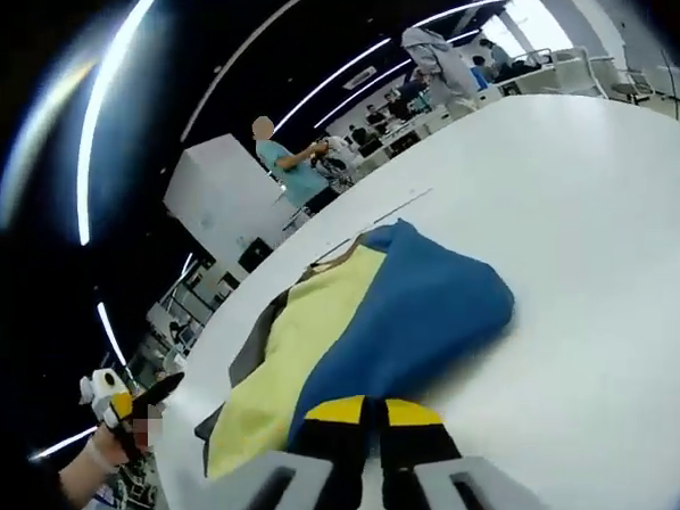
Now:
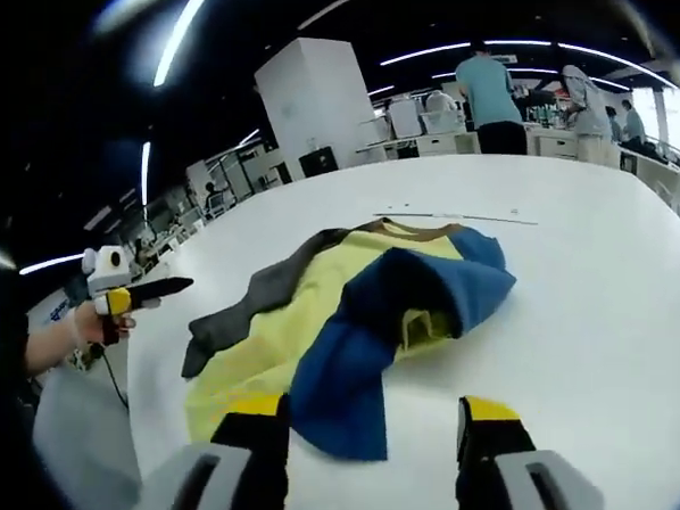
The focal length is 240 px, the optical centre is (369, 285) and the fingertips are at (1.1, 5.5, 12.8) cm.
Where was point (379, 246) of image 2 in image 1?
[315, 287]
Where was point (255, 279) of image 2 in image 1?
[231, 367]
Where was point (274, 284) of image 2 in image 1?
[245, 359]
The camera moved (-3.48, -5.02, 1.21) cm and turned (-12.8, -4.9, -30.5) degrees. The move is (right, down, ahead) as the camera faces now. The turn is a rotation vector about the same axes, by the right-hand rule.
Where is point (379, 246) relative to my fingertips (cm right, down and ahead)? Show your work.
Match in image 1: (315, 287)
Lens distortion: small
Corrected for the turn = (315, 287) rotated by (12.8, 4.9, 30.5) degrees = (355, 212)
Disparity in y = 212 − 246 = -34 px
Pixels from centre = 212 − 285 = -73 px
Depth = (focal length × move down − pixels from centre × move ahead) ÷ disparity = (240 × (-5.02) − (-73) × 1.21) ÷ (-34) = (-1204.8 − (-88.33)) ÷ (-34) = -1116.47 ÷ (-34) = 32.8 cm
Right of the camera = (x − centre x) × depth ÷ focal length = (379 − 369) × 32.8 ÷ 240 = 1.4 cm
Down from the camera = (y − centre y) × depth ÷ focal length = (246 − 285) × 32.8 ÷ 240 = -5.3 cm
Offset = (right, down, depth) − fingertips = (1.4, -5.3, 32.8) − (1.1, 5.5, 12.8) = (0.3, -10.8, 20.0) cm
Is that point where the fingertips would close? no
